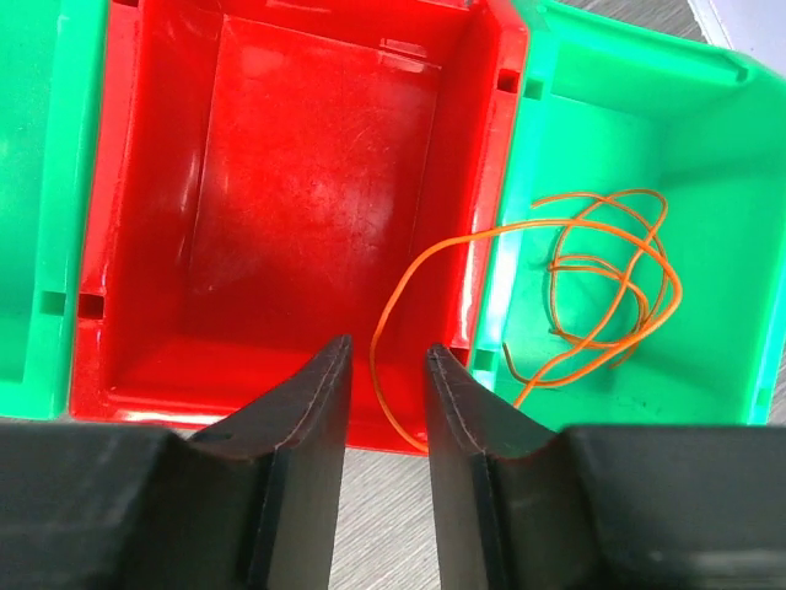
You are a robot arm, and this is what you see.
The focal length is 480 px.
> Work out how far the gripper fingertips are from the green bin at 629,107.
Roughly 17.7cm
